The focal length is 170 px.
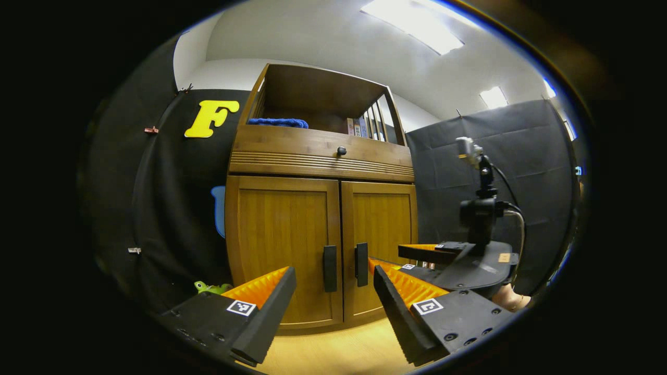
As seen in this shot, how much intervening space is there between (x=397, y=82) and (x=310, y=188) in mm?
2461

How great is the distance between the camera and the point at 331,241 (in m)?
0.403

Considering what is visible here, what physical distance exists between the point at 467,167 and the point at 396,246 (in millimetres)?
1022

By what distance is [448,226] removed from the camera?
3.292 ft

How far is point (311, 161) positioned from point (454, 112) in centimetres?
332.8

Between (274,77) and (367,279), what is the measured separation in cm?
92.3

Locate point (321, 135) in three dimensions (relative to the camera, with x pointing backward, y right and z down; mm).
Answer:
(-445, -31, -171)

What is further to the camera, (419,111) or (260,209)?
(419,111)

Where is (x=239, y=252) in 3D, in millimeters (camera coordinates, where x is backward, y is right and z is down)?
(-312, -211, 162)

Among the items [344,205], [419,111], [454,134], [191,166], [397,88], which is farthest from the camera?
[419,111]

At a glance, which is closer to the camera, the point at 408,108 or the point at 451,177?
the point at 451,177

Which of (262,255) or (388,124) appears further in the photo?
(388,124)

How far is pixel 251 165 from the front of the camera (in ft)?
1.189

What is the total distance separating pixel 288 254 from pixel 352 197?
0.773 feet

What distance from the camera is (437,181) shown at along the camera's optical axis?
3.750ft

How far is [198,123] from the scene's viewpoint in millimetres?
620

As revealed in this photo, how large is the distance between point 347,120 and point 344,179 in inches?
19.19

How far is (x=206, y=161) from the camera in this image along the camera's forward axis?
0.641 meters

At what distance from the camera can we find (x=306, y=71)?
0.542 metres

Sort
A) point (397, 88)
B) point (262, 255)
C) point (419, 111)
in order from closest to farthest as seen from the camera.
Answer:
point (262, 255) → point (397, 88) → point (419, 111)

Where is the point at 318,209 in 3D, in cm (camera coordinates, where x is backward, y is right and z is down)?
(-41.0, -3.4, 5.5)

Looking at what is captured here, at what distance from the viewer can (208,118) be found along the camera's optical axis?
25.64 inches

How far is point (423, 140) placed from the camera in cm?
128.0
